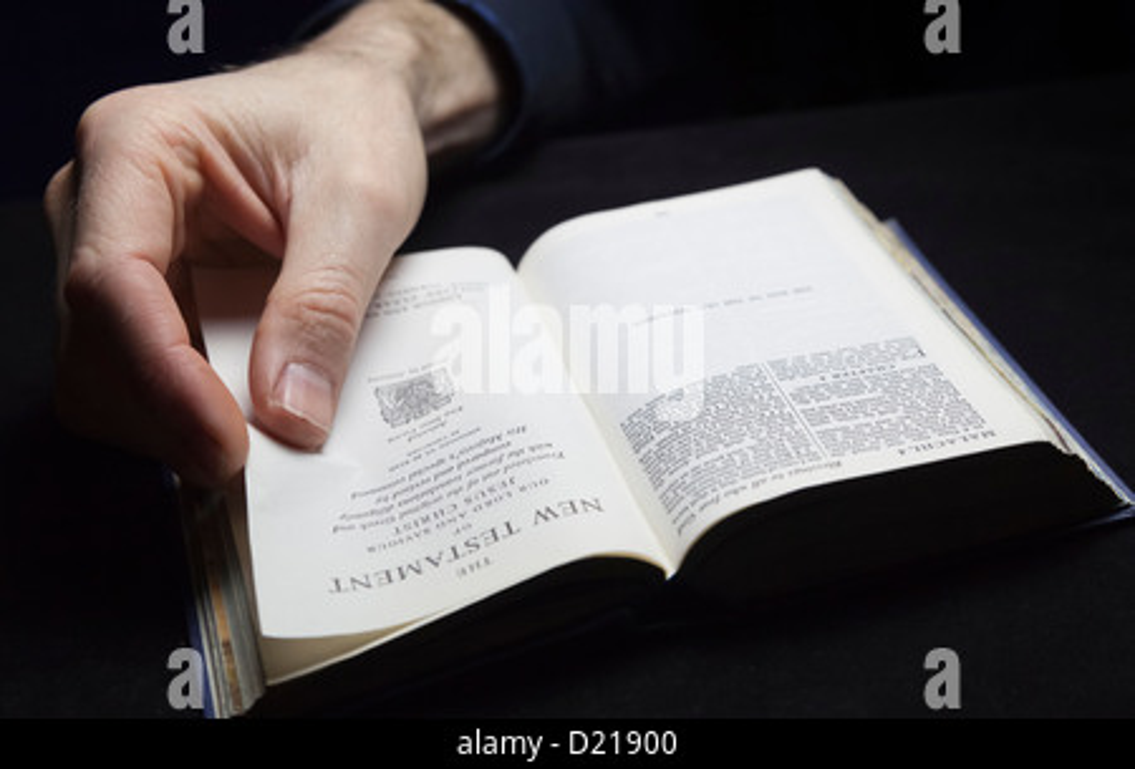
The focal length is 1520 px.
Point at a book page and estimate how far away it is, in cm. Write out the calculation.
Pixel: (762, 349)
Endpoints: (520, 273), (1050, 434)
Size in the image = sqrt((1050 - 520)^2 + (434 - 273)^2) = 554 px
Physical size: about 15.5 cm
Depth = focal length * physical size / size in the image = 1520 * 15.5 / 554 = 42.5 cm
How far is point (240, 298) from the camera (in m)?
0.457
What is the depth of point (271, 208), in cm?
46.8
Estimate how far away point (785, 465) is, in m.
0.384
